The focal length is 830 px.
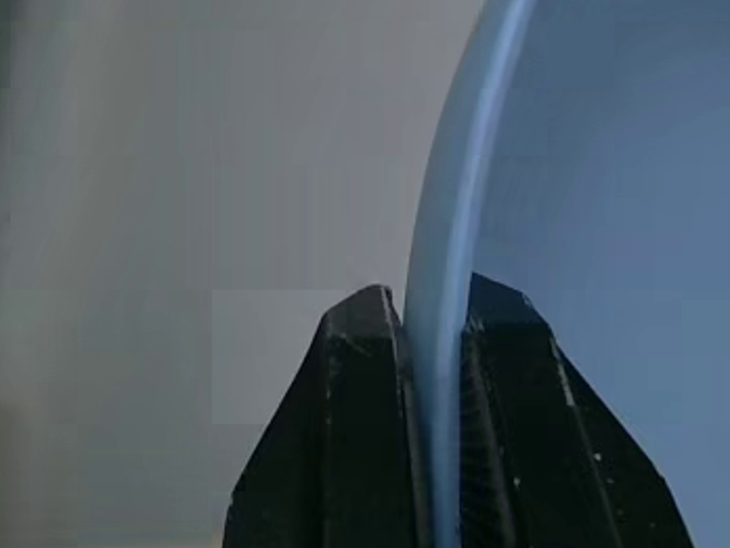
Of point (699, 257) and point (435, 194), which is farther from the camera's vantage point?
point (699, 257)

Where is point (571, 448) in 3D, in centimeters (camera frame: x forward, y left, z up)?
(6.6, -1.6, -1.4)

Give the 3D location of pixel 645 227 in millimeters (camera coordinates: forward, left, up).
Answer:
(130, -43, 7)

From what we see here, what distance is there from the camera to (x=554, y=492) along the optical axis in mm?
64

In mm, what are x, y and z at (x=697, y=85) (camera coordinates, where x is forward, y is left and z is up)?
(137, -55, 31)

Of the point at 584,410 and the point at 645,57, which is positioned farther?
the point at 645,57

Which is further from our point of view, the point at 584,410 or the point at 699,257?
the point at 699,257

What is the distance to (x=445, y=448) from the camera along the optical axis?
0.072 meters

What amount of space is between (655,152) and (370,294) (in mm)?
69

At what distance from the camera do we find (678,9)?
13.0 cm

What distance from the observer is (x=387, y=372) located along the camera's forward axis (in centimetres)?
7.1

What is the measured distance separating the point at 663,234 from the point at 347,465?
0.087 meters

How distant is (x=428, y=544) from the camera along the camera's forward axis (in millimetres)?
62

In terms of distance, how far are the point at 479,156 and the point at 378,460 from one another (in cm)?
3.0

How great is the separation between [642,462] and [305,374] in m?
0.029

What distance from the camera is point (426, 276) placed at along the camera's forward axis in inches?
3.08

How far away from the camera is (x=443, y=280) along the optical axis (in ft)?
0.248

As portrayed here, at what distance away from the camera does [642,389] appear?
13.1cm

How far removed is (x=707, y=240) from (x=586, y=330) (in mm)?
35

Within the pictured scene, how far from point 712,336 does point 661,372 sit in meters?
0.017

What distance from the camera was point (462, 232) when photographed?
0.075 meters
